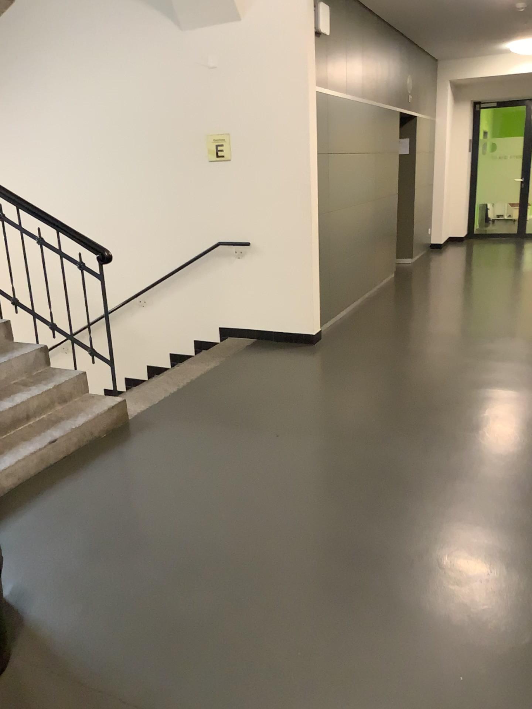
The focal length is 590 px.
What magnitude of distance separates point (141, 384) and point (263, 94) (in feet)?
8.39

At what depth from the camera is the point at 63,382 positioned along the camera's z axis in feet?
12.4

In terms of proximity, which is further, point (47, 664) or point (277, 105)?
point (277, 105)

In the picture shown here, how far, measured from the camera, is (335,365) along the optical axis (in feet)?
15.2

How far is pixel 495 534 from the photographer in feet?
8.02

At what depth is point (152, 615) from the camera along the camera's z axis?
6.83 feet

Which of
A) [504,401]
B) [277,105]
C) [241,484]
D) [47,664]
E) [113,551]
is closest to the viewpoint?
[47,664]

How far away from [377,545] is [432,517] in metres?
0.33

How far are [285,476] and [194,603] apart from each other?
3.20 feet

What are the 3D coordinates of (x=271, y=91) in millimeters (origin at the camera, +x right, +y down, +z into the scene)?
(54, -2070, 4777)

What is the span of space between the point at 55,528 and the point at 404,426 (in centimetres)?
200

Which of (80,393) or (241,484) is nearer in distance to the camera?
(241,484)

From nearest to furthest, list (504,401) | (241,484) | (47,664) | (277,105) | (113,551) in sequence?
(47,664)
(113,551)
(241,484)
(504,401)
(277,105)

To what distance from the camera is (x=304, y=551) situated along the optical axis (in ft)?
7.87

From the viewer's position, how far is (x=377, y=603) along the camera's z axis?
6.84 feet

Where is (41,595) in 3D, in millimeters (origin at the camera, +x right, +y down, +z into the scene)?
(-838, 934, 2211)

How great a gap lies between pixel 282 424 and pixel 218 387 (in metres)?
0.82

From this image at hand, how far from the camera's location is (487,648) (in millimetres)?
1887

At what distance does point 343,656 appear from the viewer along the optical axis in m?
1.87

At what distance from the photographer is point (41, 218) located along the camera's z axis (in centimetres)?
359

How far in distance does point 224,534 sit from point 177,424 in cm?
127

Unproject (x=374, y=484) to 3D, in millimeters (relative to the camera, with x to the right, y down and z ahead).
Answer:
(533, 673, 2875)

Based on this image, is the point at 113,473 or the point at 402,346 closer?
the point at 113,473
